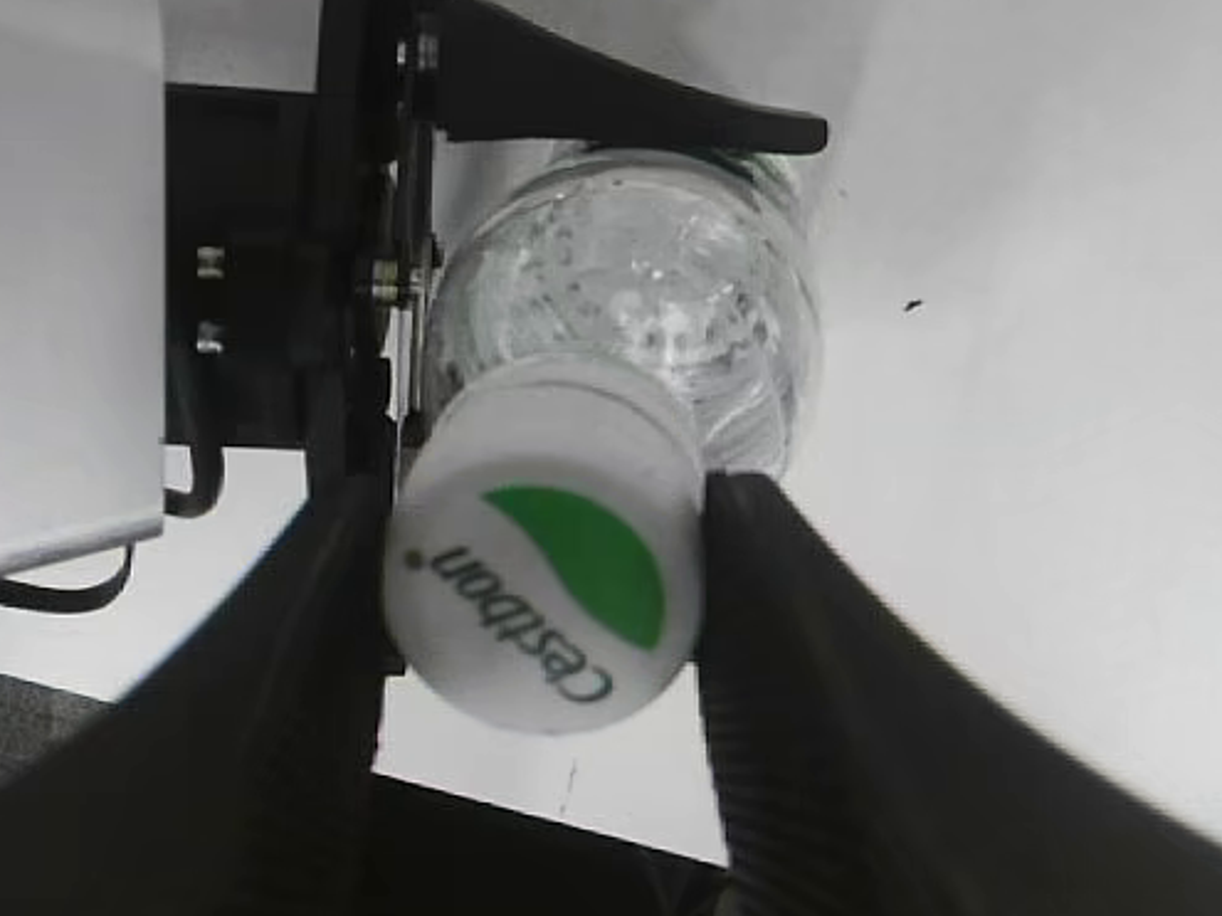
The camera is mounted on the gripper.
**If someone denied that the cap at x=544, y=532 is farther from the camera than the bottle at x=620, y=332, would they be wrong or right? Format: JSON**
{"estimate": "right"}

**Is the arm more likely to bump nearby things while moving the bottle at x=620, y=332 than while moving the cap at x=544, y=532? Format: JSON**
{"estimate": "yes"}

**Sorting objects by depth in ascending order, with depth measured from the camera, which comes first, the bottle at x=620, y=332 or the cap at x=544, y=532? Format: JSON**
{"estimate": "the cap"}

